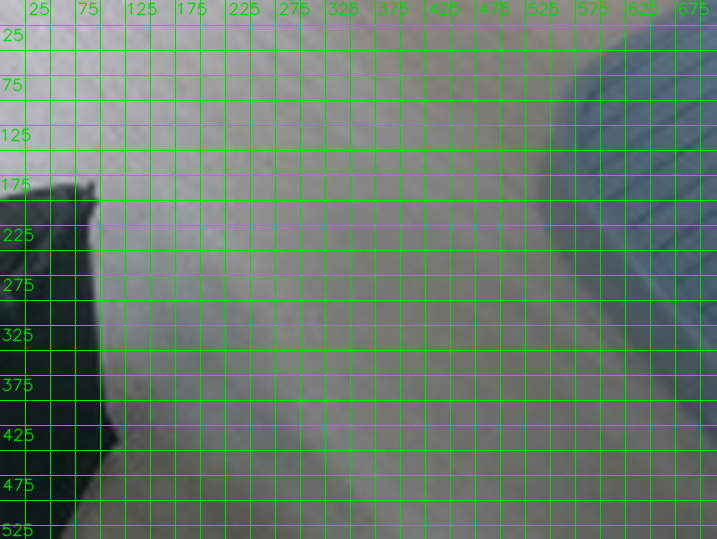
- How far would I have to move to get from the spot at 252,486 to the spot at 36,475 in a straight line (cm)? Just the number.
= 3.0
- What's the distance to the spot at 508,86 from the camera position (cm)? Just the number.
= 12.9
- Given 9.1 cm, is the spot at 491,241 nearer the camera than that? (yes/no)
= no
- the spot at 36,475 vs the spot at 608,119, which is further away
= spot at 608,119
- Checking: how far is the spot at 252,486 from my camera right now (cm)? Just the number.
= 11.0
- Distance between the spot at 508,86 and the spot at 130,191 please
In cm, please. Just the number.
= 4.1
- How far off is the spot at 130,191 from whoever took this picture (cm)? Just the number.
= 12.0
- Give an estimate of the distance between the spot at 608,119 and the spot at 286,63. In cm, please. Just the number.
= 3.5
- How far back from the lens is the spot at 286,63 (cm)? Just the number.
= 12.8
